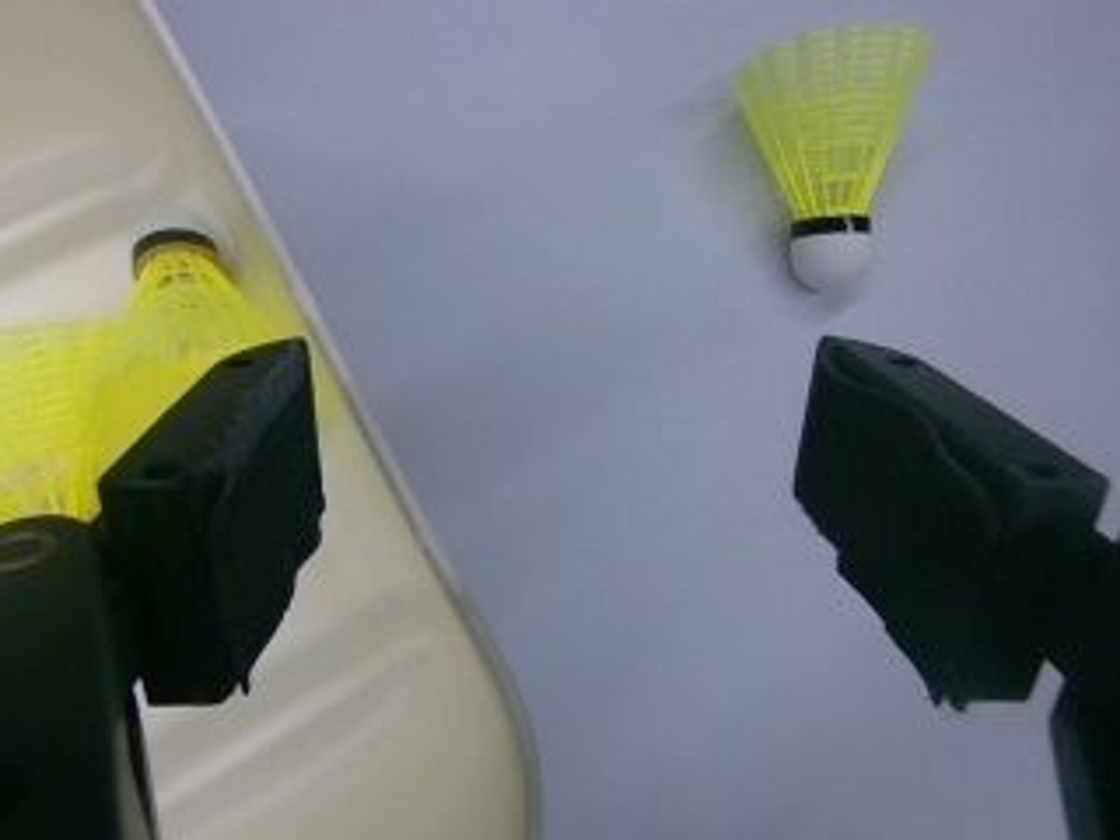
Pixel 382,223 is 0.0 cm above the table.
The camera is 24.7 cm above the table.
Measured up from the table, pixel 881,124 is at 4.1 cm.
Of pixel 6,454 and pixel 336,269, pixel 6,454 is higher.
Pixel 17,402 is 4.5 cm above the table.
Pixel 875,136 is 3.9 cm above the table.
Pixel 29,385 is 4.6 cm above the table.
